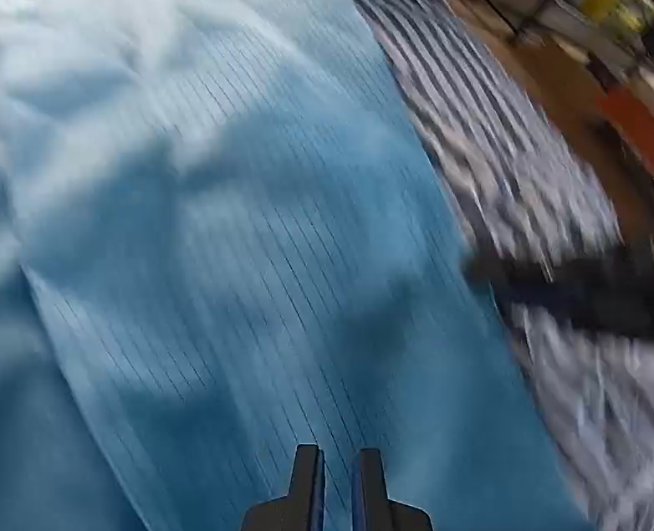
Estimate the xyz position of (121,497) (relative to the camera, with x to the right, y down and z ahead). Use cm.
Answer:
(-7.0, 7.6, 15.0)

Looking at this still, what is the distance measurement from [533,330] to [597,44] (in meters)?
2.373

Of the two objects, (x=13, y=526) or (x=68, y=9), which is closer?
(x=13, y=526)

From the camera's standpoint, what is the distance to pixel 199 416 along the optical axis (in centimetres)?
17.3

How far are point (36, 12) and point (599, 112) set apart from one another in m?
1.802

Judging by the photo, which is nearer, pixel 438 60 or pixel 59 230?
pixel 59 230

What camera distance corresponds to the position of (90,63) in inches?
9.67

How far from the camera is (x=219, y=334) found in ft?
0.633

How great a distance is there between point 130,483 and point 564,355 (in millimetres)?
240

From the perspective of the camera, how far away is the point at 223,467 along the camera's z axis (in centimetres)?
16.7

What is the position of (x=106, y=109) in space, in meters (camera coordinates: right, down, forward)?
(-0.108, -0.080, 0.231)

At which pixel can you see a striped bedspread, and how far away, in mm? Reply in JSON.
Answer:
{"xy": [501, 137], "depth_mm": 394}

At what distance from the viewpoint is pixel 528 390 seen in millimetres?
244

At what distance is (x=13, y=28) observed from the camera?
223mm

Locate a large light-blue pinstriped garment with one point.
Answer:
(82, 180)

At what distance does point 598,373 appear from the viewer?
0.282 m

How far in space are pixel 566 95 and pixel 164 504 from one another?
1.934 metres

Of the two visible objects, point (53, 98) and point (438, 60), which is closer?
point (53, 98)

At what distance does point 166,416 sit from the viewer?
168 mm
